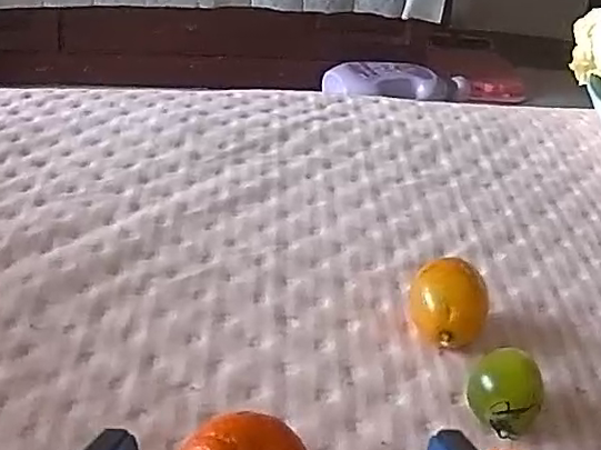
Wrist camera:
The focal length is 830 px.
Is the green tomato near <504, 392> too wide to fit between the fingers when they open to 1.6 centimeters? yes
For horizontal centring in the photo, must the green tomato near <504, 392> travel left or right? left
